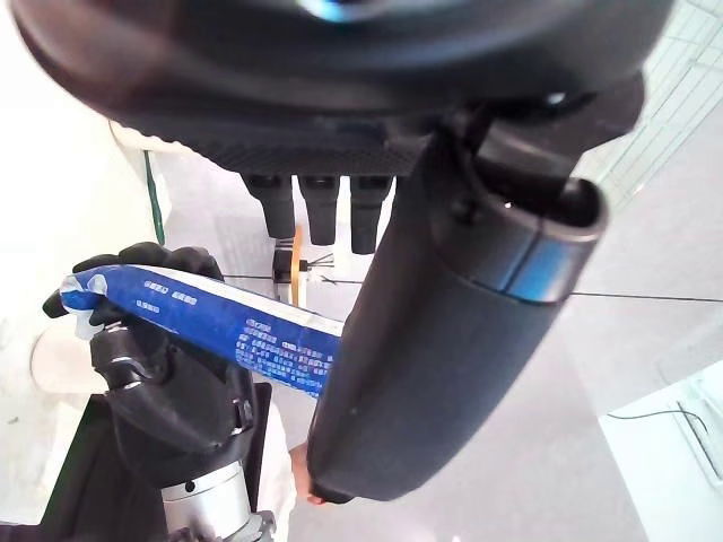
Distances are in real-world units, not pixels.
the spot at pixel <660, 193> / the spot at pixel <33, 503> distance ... 46.5 inches
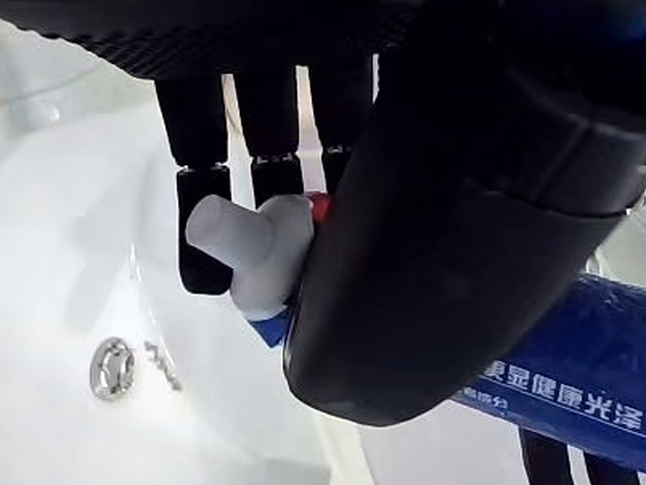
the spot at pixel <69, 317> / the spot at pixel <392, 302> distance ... 14.9 inches
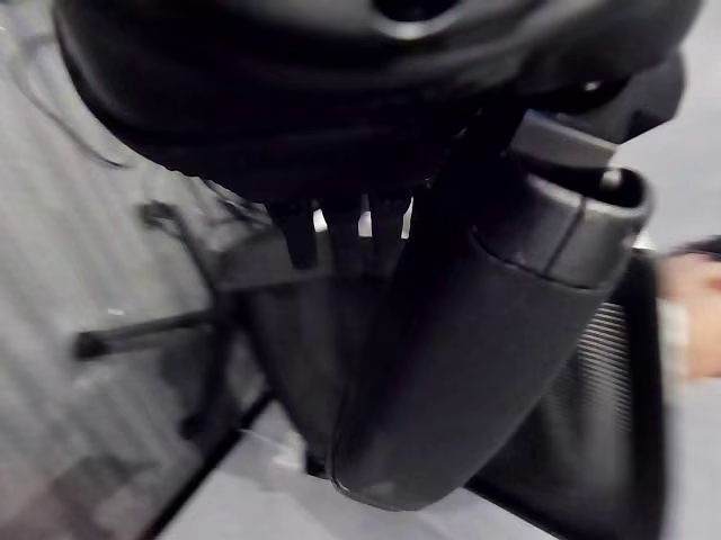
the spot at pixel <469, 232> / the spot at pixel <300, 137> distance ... 1.4 inches
